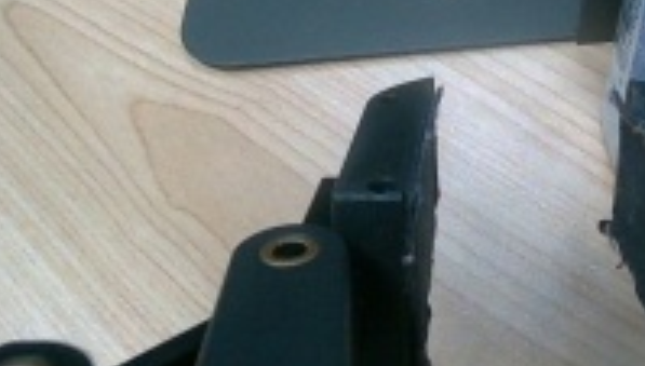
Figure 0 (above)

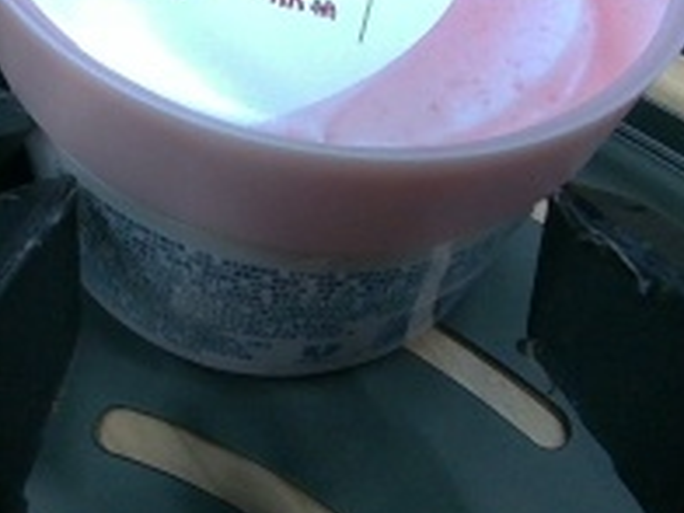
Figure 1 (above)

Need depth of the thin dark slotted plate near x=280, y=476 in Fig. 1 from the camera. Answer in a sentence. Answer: In camera coordinates, the thin dark slotted plate near x=280, y=476 in Fig. 1 has a depth of 130 mm.
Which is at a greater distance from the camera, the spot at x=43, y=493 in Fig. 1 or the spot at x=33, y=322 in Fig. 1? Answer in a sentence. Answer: Between the spot at x=43, y=493 in Fig. 1 and the spot at x=33, y=322 in Fig. 1, the more distant from the lens is the spot at x=43, y=493 in Fig. 1.
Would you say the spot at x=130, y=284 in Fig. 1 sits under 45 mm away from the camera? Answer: no
